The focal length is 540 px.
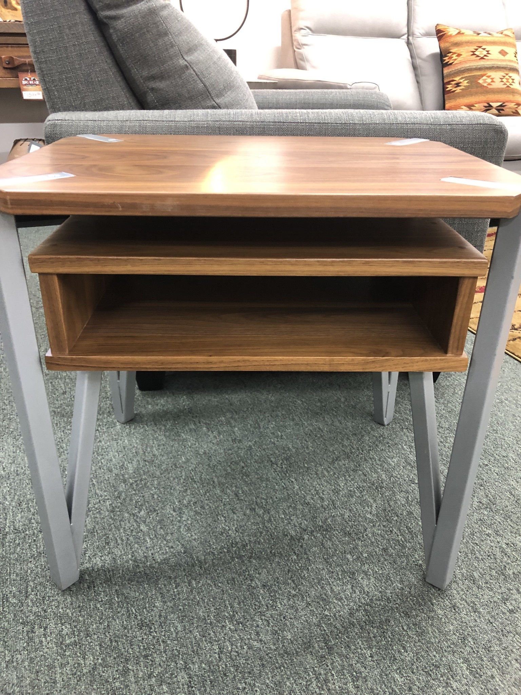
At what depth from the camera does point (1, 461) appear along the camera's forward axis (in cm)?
104

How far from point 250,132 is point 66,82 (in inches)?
16.1

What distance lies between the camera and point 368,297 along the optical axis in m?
0.83

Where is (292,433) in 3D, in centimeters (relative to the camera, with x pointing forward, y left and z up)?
(114, -7, -18)

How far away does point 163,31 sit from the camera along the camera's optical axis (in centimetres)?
109

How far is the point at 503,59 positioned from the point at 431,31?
45cm

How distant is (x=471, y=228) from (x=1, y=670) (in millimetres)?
1093

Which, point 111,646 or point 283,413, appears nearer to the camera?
point 111,646

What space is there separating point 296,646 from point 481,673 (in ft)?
0.77

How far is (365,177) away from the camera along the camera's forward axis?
2.08 feet

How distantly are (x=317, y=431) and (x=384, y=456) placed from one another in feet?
0.49

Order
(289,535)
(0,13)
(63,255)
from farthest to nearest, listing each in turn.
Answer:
(0,13)
(289,535)
(63,255)

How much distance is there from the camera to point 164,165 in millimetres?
679

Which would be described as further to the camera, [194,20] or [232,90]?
[194,20]

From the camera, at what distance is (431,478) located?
778mm

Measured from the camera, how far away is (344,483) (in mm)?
1001

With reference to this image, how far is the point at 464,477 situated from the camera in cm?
73

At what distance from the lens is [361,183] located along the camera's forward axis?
23.9 inches

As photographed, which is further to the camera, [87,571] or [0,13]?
[0,13]

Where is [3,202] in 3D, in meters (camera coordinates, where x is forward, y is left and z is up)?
(0.54, 0.26, 0.15)

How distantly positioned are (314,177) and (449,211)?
160 mm

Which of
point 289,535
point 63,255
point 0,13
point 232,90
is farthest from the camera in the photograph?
point 0,13

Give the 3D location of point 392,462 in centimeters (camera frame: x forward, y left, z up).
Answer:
(106, -26, -23)
